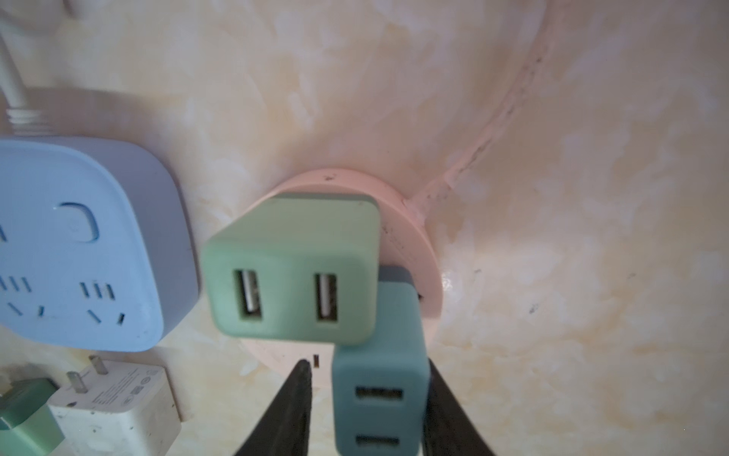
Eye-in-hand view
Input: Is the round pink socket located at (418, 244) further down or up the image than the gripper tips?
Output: In the image, the round pink socket located at (418, 244) appears further up.
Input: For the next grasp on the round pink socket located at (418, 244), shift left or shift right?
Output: The side of the gripper that the round pink socket located at (418, 244) is on is the right.
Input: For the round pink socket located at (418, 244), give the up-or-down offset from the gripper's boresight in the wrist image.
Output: Aligning the fingers with the round pink socket located at (418, 244), as seen in the wrist camera, takes a vertical move of 3.7 centimetres up.
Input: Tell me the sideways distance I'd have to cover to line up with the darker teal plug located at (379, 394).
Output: Relative to the jaws, the side-to-side position of the darker teal plug located at (379, 394) is 0.5 centimetres to the right.
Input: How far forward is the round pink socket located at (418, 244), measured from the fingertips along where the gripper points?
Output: Along the gripper's pointing direction, the round pink socket located at (418, 244) lies ahead of the fingertips by 2.6 centimetres.
